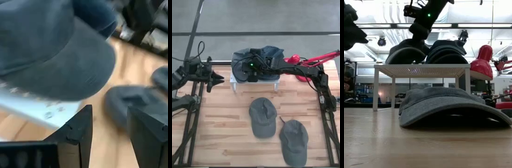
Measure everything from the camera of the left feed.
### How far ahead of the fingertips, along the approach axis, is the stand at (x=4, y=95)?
Roughly 7.6cm

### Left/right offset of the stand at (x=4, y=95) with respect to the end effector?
12.9cm left

